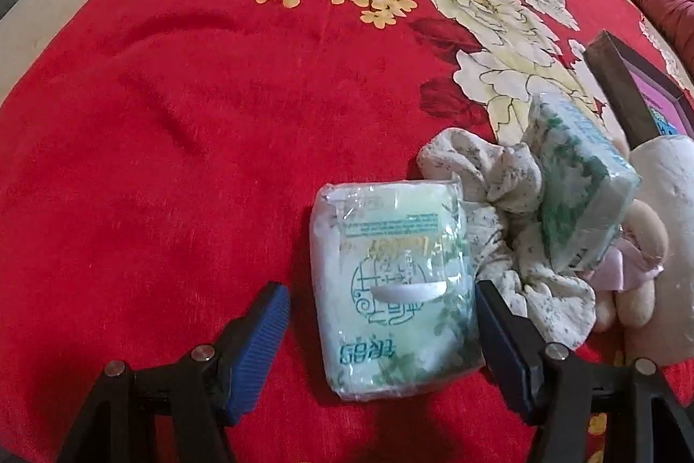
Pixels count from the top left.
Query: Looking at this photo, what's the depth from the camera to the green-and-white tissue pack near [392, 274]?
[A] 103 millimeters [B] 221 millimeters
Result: [A]
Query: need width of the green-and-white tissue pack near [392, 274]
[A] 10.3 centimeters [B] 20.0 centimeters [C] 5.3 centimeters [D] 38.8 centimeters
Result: [C]
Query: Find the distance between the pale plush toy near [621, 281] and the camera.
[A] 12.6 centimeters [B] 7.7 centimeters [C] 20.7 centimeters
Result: [A]
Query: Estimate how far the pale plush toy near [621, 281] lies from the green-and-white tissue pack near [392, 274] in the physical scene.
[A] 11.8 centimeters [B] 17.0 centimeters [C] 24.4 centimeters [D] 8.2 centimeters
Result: [A]
